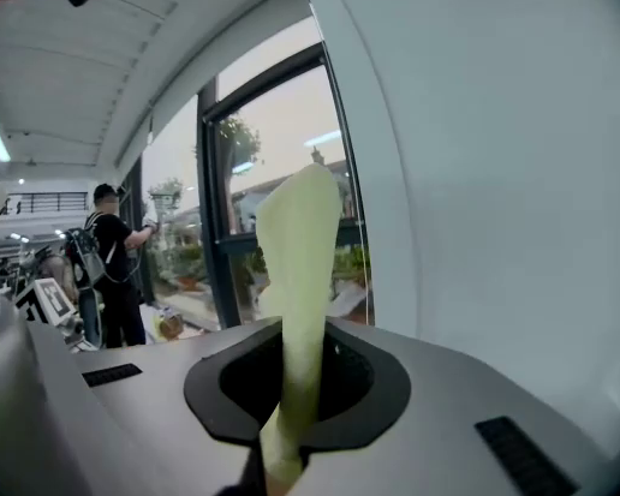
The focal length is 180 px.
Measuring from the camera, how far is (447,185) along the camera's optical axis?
299 mm

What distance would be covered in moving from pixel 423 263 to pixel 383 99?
366 millimetres

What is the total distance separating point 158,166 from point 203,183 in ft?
2.94

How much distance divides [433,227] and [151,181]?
2143 millimetres

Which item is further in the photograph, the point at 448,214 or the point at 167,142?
the point at 167,142

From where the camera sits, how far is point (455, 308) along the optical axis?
0.33 metres

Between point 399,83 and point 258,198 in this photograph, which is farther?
point 258,198

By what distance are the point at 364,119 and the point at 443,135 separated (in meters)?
0.17

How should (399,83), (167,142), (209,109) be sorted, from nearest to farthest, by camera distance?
(399,83) < (209,109) < (167,142)

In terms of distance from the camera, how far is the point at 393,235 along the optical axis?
1.190 feet

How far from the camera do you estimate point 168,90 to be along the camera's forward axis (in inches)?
37.95

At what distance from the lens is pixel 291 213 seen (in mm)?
92

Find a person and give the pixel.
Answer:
[111, 264]

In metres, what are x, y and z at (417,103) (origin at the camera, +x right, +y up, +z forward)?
(0.231, 0.295, 0.280)

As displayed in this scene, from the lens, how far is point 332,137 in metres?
0.65

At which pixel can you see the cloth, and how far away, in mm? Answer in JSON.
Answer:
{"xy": [299, 269], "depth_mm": 84}

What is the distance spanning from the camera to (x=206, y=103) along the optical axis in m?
0.85

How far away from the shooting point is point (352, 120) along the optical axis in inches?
13.52

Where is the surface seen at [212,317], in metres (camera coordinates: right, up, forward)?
(-0.806, -0.598, 1.366)
